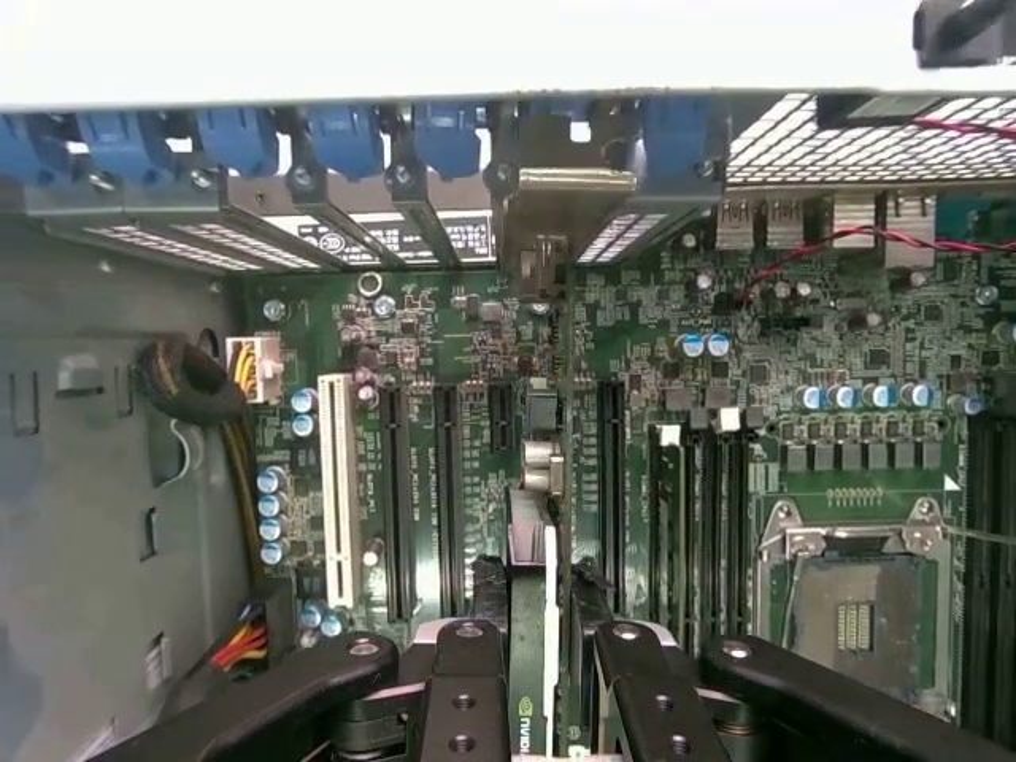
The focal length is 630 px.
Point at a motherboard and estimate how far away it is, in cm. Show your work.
Position in the image: (746, 459)
Opposite edges: (255, 412), (969, 484)
Apparent size = √((969 - 255)² + (484 - 412)²) = 718 px
Actual size ≈ 27.8 cm
Distance from the camera = focal length × actual size / apparent size = 630 × 27.8 / 718 = 24.4 cm
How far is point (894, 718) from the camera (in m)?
0.081
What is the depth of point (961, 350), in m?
0.238
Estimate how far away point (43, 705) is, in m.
0.140
